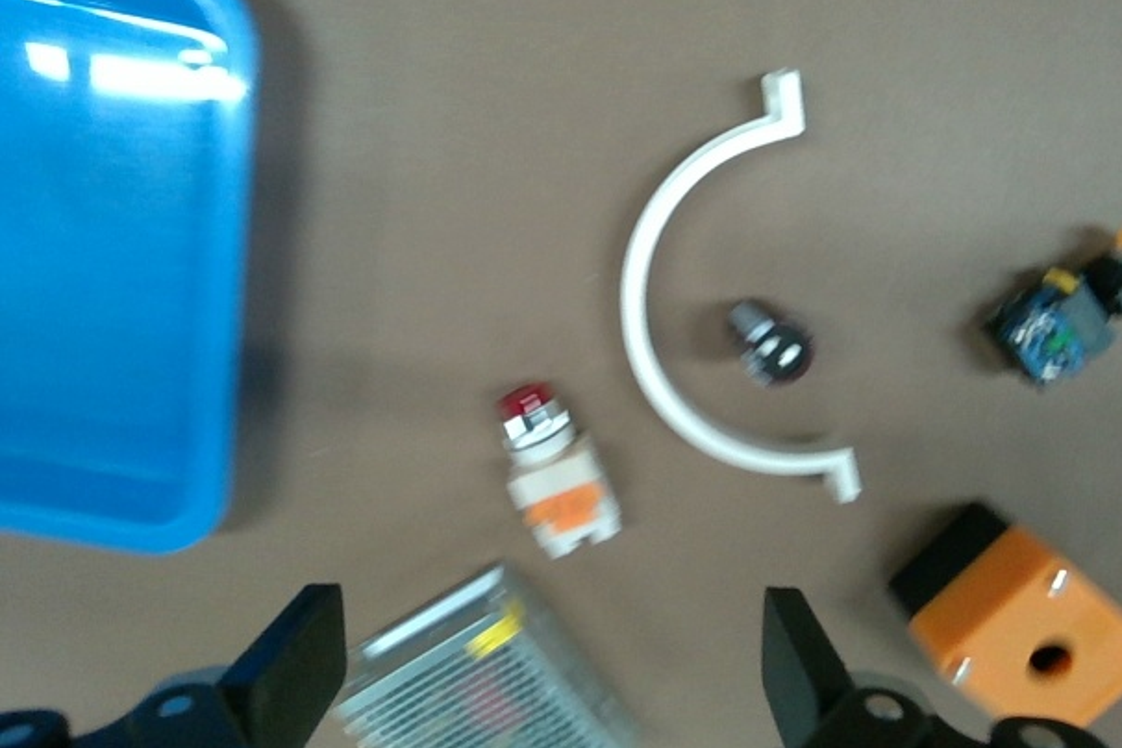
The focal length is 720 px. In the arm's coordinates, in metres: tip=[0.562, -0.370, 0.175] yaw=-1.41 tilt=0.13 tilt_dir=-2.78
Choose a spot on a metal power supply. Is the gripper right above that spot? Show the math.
Metal power supply: at (491, 700)
Where the gripper would land: (566, 399)
Gap right in the image ≈ -0.042 m
Gap up in the image ≈ -0.145 m
Image right, in the arm's axes = (cos(yaw), sin(yaw)) = (cos(-1.41), sin(-1.41)) = (0.160, -0.987)
Image up, in the arm's axes = (-sin(yaw), cos(yaw)) = (0.987, 0.160)
Move = gap right × image right + gap up × image up = -0.042 × (0.160, -0.987) + (-0.145) × (0.987, 0.160) = (-0.150, 0.018) m
Target = tip + move = (0.562, -0.370) + (-0.150, 0.018) = (0.412, -0.352) m
Distance to move = √((-0.150)² + 0.018²) = 0.151 m
Lined up (within 0.02 m)? 0.151 ≥ 0.02, so no
